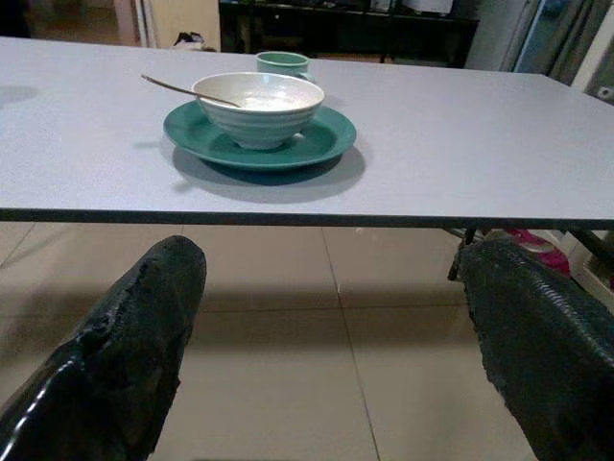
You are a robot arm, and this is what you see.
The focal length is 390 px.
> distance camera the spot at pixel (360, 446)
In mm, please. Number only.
807
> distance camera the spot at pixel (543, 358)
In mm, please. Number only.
68
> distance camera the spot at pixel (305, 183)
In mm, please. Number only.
395
